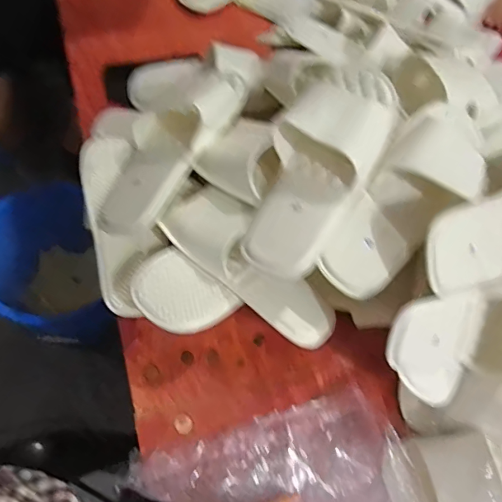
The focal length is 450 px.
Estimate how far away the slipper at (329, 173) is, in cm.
50.2
